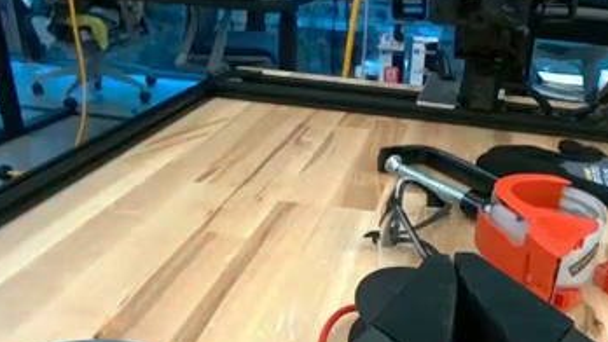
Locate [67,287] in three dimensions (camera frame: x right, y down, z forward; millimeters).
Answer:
(-153, 77, 394)

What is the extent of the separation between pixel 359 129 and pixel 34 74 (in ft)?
11.79

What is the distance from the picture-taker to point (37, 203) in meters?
0.50

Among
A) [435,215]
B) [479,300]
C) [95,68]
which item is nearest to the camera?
[479,300]

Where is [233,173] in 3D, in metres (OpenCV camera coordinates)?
(-0.066, 0.003, 0.566)

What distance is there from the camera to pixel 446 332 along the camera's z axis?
2.73 inches

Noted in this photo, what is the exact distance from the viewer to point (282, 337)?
34.3 centimetres

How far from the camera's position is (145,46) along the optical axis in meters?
3.54

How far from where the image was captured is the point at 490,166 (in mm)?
561

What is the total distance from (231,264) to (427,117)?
40.2cm

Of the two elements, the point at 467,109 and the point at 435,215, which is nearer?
the point at 435,215

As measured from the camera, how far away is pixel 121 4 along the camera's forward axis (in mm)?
3391

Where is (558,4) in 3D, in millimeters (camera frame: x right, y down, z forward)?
(242, -160, 512)

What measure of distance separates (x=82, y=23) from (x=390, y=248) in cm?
330.6

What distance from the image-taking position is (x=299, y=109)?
768 mm

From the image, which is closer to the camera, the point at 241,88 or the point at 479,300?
the point at 479,300

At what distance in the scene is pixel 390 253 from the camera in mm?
430

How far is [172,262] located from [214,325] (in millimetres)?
81

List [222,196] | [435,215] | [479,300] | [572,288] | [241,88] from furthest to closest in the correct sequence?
[241,88] > [222,196] > [435,215] > [572,288] > [479,300]

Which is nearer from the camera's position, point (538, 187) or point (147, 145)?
point (538, 187)

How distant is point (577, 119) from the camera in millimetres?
682

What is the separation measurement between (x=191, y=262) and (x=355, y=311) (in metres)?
0.13

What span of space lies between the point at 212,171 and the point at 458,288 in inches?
19.61
